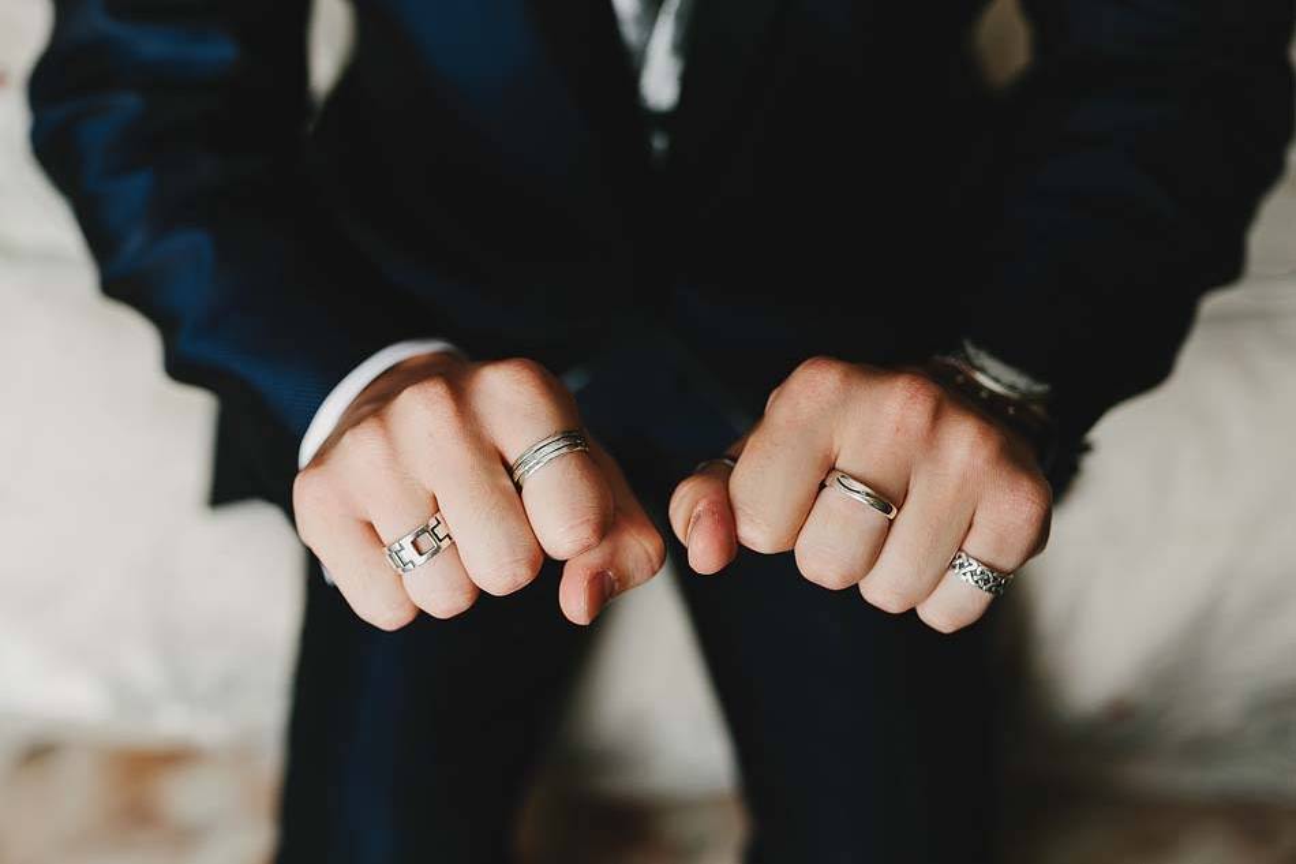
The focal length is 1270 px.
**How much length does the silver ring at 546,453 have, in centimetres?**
2.2 centimetres

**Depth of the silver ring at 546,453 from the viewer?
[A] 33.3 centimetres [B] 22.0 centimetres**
[A] 33.3 centimetres

